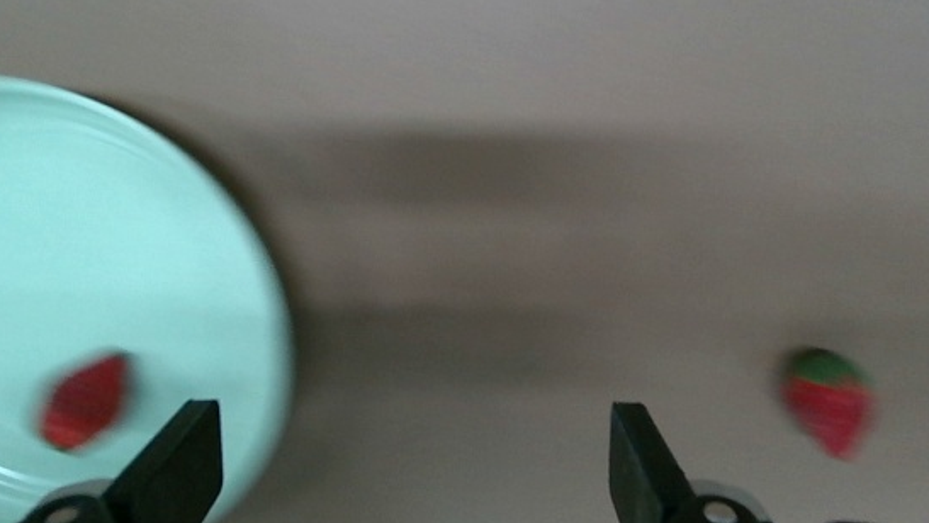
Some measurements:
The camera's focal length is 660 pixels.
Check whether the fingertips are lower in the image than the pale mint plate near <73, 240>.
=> Yes.
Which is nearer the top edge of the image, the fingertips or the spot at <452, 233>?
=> The spot at <452, 233>.
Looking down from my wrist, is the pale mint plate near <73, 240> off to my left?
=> Yes.
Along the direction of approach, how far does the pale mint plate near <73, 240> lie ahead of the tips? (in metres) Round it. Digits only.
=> 0.10
